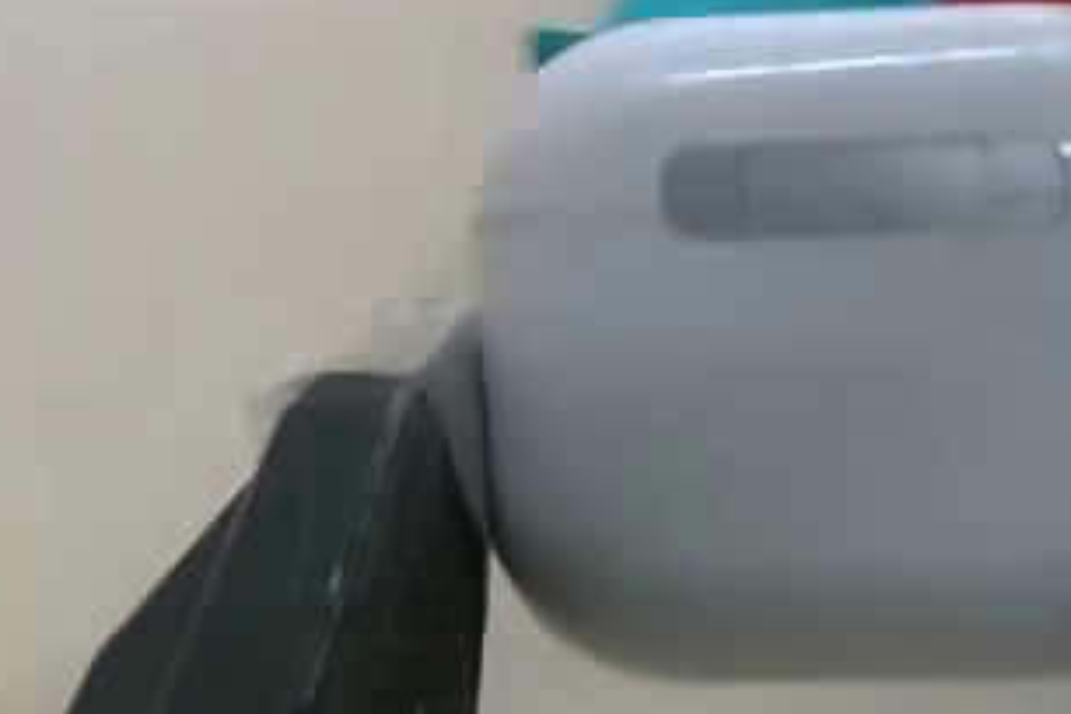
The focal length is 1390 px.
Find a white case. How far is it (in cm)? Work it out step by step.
Location: (873, 302)
Opposite edges: (871, 12), (871, 673)
Span in the image = 673 - 12 = 661 px
Actual span ≈ 4.3 cm
Depth = focal length · actual span / span in the image = 1390 · 4.3 / 661 = 9.0 cm
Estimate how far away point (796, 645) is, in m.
0.088
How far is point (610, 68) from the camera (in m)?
0.089
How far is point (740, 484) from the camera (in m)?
0.086
